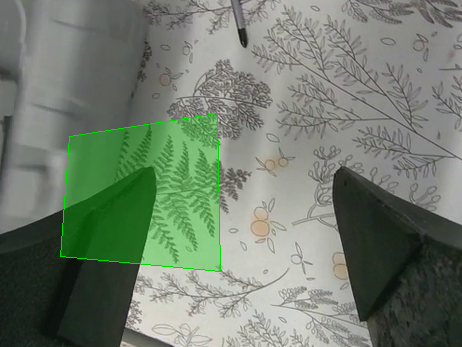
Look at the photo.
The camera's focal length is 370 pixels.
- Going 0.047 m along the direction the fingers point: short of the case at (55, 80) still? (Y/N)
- Y.
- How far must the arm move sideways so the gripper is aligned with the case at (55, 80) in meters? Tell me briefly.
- Roughly 0.100 m to the left for the case at (55, 80).
